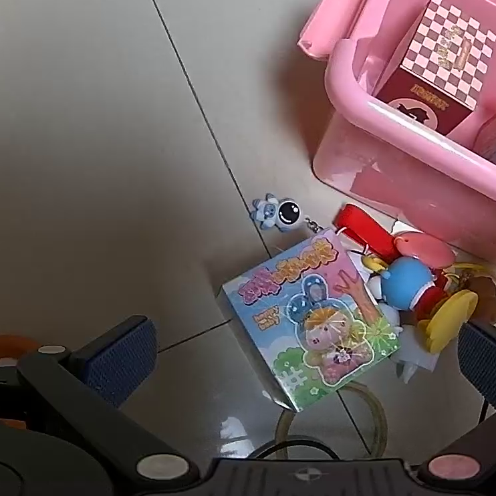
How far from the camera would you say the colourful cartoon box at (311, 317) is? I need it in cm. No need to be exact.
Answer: 30 cm
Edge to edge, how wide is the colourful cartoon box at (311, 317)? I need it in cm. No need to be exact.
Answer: 8 cm
